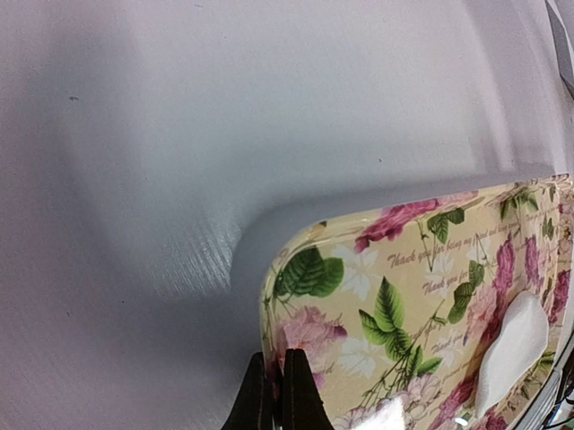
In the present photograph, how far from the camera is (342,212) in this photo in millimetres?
106

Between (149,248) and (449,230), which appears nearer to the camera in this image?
(149,248)

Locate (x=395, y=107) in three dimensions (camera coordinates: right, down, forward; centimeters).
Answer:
(4.8, -4.3, 11.6)

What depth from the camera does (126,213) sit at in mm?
80

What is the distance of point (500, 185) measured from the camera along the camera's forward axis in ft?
0.46

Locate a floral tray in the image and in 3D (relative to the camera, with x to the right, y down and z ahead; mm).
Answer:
(421, 269), at (61, 26, 120)

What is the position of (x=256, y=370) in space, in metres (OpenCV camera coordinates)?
(-0.006, 0.045, 0.078)

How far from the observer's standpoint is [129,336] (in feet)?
0.26

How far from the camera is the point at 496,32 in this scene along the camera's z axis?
0.514 feet

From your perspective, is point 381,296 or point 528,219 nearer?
point 381,296

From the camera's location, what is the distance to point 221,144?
0.09 m

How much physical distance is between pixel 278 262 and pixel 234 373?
4.2 cm

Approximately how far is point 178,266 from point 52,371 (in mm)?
58

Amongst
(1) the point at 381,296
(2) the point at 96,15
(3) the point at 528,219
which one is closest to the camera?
(2) the point at 96,15

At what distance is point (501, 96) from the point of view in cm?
15.4

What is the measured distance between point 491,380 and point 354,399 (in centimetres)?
11.7

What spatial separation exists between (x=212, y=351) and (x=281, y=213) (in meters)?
0.05

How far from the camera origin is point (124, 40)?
77mm
